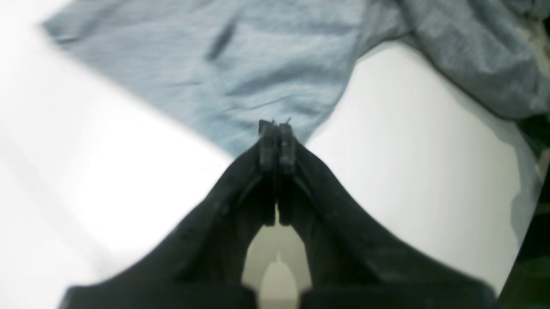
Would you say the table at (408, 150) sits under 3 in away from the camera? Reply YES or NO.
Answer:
NO
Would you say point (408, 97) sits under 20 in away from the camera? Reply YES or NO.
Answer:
YES
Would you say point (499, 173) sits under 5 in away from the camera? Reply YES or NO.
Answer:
NO
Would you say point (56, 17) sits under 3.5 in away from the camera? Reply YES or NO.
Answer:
NO
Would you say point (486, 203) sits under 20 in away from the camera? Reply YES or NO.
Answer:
YES
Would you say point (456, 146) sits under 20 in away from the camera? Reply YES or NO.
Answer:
YES
